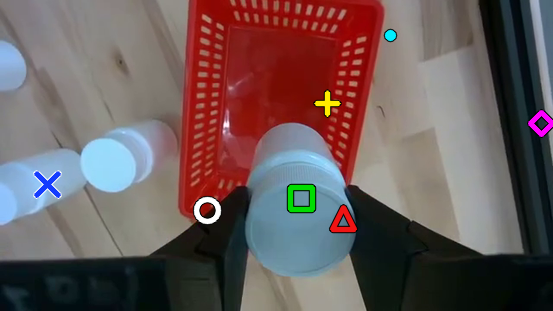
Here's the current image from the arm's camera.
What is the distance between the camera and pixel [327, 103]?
That's 0.230 metres.

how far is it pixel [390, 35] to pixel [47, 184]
Roughly 0.281 metres in a straight line.

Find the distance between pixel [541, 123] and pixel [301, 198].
That's roughly 0.238 metres.

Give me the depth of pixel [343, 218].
Estimated at 0.091 metres.

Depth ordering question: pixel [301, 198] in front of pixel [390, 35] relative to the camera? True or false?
True.

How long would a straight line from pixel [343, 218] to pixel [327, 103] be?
It comes to 0.154 metres.

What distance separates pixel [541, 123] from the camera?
It's 0.216 metres away.

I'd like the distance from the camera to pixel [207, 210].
Its depth is about 0.199 metres.

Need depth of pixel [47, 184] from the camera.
Its depth is about 0.205 metres.

